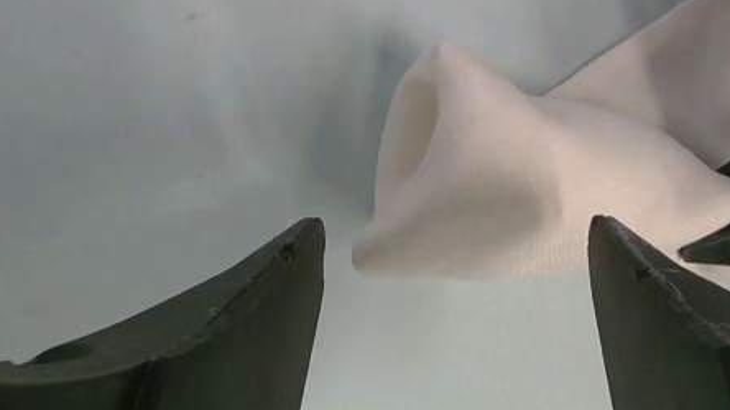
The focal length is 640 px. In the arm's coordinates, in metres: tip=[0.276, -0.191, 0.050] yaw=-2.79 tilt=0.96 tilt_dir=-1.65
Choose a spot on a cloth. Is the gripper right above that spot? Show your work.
Cloth: pixel (495, 177)
Where the gripper would land: (412, 221)
Error right in the image ≈ 0.020 m
Error up in the image ≈ 0.012 m
Image right, in the arm's axes = (cos(yaw), sin(yaw)) = (cos(-2.79), sin(-2.79)) = (-0.939, -0.344)
Image up, in the arm's axes = (-sin(yaw), cos(yaw)) = (0.344, -0.939)
Move = error right * image right + error up * image up = 0.020 * (-0.939, -0.344) + 0.012 * (0.344, -0.939) = (-0.015, -0.018) m
New position = tip + move = (0.276, -0.191) + (-0.015, -0.018) = (0.261, -0.209) m
Distance to move = sqrt((-0.015)^2 + (-0.018)^2) = 0.023 m
Lined up (within 0.02 m)? 0.023 >= 0.02, so no
